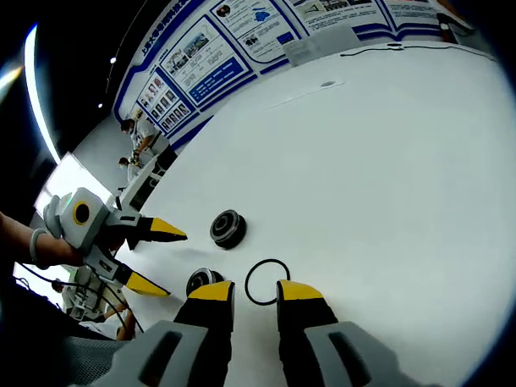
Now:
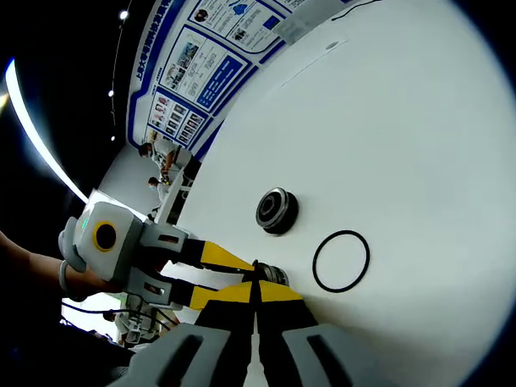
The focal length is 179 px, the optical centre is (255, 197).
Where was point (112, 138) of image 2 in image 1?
[100, 105]
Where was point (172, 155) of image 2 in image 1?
[150, 139]
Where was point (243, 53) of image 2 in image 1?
[247, 59]
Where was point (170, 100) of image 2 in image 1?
[164, 84]
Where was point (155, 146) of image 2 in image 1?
[137, 125]
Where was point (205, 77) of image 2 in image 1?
[205, 71]
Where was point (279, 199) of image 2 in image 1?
[231, 220]
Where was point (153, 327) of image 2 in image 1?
[97, 307]
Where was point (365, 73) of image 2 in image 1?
[343, 124]
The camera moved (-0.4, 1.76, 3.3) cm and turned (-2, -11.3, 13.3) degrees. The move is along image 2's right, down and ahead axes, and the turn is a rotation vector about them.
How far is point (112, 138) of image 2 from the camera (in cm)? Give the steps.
In image 1: (100, 105)
Lens distortion: too large to triangulate
Depth: about 317.2 cm
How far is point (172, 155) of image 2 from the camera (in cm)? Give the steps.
In image 1: (150, 139)
Lens distortion: too large to triangulate
Depth: about 216.6 cm
